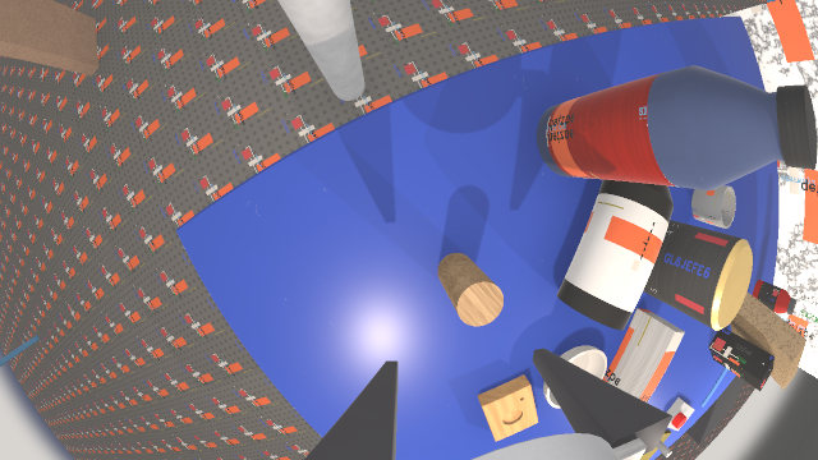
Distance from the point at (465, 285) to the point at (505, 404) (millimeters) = 155
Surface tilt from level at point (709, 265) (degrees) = 90
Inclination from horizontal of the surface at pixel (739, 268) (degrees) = 0
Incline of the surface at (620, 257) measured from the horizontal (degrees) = 41
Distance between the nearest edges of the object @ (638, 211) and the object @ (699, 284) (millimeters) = 13
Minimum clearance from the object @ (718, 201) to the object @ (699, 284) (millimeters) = 53
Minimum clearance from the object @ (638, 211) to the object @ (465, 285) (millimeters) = 65
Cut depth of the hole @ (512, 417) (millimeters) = 3
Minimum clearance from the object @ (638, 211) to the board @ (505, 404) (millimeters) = 84
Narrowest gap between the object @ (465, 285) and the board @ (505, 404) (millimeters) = 113
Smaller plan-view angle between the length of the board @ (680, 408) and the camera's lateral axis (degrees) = 34
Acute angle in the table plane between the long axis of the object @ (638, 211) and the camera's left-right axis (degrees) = 69
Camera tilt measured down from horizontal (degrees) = 78
